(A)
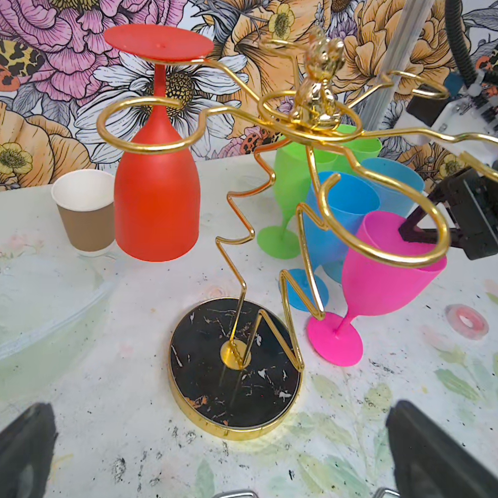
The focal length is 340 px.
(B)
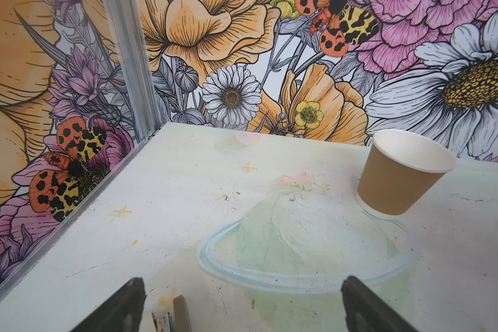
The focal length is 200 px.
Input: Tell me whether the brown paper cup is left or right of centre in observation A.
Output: left
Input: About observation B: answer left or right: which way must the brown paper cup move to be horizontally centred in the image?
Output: left
